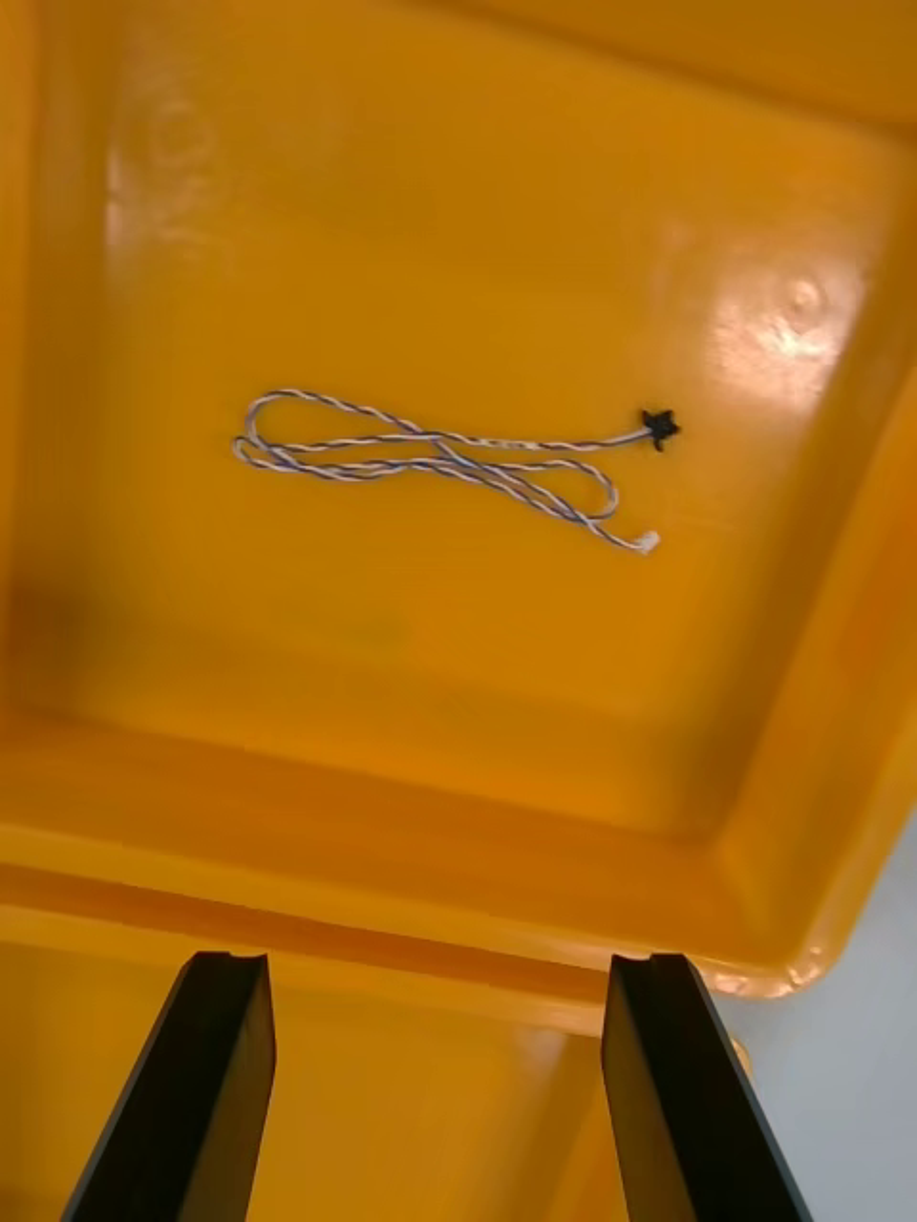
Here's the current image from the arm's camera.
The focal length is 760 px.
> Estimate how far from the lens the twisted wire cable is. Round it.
From the lens, the twisted wire cable is about 27 centimeters away.
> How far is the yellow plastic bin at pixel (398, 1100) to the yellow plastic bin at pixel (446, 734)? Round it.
The distance of the yellow plastic bin at pixel (398, 1100) from the yellow plastic bin at pixel (446, 734) is about 20 centimeters.
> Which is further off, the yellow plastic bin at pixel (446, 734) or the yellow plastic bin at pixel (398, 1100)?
Of the yellow plastic bin at pixel (446, 734) and the yellow plastic bin at pixel (398, 1100), the one with the larger depth is the yellow plastic bin at pixel (398, 1100).
